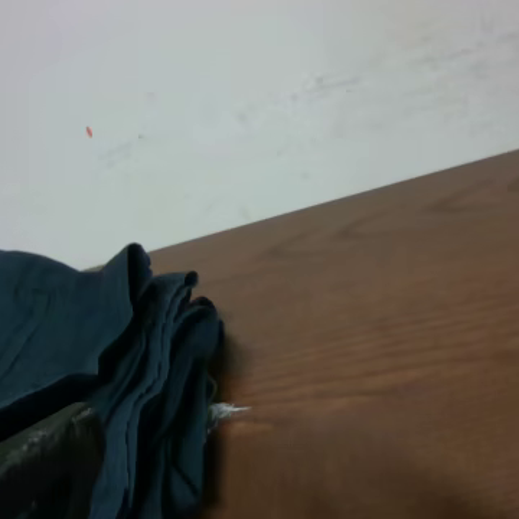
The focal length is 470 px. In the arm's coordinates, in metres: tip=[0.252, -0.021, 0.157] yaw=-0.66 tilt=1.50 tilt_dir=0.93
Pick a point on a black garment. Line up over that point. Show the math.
Black garment: at (7, 336)
Where the gripper would land: below the picture
Gap right in the picture: about -0.236 m
Gap up in the picture: about 0.177 m
Picture right, in the arm's axes = (cos(yaw), sin(yaw)) = (cos(-0.66), sin(-0.66)) = (0.790, -0.613)
Picture up, in the arm's axes = (-sin(yaw), cos(yaw)) = (0.613, 0.790)
Move = gap right * picture right + gap up * picture up = -0.236 * (0.790, -0.613) + 0.177 * (0.613, 0.790) = (-0.078, 0.284) m
Target = tip + move = (0.252, -0.021) + (-0.078, 0.284) = (0.174, 0.263) m
Distance to move = sqrt((-0.078)^2 + 0.284^2) = 0.295 m
Lined up to begin with (within 0.02 m)? 0.295 >= 0.02, so no
